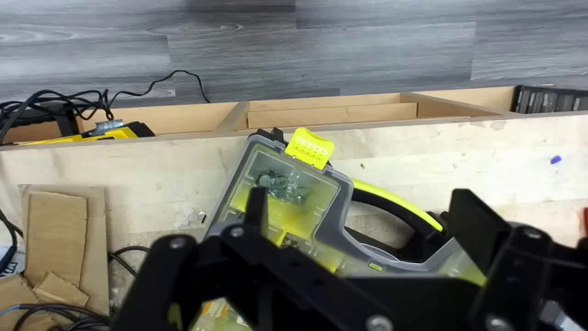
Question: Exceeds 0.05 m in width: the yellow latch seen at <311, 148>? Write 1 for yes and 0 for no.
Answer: 0

